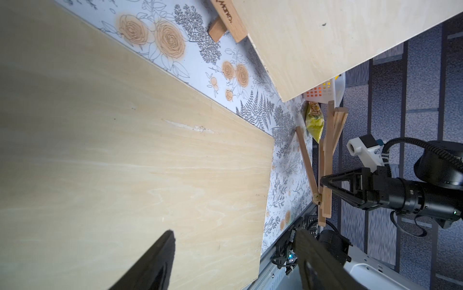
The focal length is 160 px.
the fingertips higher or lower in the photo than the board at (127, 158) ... Lower.
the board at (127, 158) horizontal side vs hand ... Left.
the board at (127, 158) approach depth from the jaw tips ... 7.5 centimeters.
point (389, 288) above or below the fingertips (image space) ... Below.
